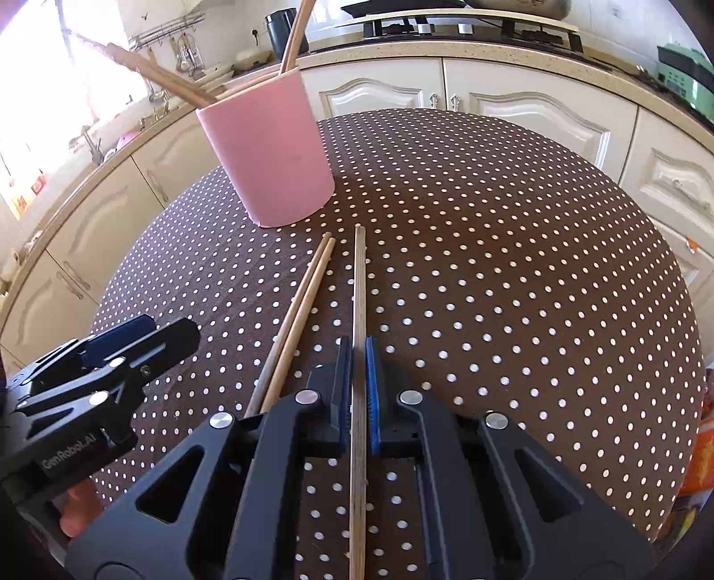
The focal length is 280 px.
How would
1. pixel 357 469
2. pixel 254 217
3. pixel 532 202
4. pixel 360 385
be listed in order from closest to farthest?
pixel 357 469 → pixel 360 385 → pixel 532 202 → pixel 254 217

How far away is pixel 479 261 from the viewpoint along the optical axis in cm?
15.2

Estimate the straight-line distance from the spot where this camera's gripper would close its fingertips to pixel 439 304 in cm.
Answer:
4.7

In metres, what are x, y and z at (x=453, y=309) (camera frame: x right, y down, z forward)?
(0.049, 0.018, 0.137)

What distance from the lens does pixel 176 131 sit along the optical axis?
698mm

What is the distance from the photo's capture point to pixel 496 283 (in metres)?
0.140

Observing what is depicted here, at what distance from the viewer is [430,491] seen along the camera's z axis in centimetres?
4.4

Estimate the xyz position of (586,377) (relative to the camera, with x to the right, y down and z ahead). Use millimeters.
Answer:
(112, 51, 94)

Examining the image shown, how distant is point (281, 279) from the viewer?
17.5 cm

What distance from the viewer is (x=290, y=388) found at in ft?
0.413

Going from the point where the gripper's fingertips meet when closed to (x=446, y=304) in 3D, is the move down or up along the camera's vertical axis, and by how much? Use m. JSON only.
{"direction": "up", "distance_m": 0.021}

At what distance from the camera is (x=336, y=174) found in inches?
9.64

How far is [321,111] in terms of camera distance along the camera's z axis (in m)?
0.684

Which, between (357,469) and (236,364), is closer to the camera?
(357,469)

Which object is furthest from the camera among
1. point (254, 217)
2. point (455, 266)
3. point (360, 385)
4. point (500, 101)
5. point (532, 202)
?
point (500, 101)

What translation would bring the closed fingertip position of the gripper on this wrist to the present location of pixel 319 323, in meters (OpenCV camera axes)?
(-0.023, -0.010, 0.019)

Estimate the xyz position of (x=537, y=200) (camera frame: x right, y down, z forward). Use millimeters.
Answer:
(137, -57, 175)

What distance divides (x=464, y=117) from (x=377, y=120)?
0.114 metres

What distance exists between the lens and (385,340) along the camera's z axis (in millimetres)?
134

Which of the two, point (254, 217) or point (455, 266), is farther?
point (254, 217)

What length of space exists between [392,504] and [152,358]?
0.117 m

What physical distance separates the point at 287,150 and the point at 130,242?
0.906 m

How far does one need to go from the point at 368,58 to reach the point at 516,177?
50.4 cm

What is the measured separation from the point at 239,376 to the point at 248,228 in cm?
13.1

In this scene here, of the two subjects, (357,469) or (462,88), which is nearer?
(357,469)

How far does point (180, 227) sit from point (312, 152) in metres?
0.184

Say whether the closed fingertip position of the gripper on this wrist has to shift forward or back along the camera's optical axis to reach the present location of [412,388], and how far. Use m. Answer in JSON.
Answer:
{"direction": "back", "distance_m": 0.046}
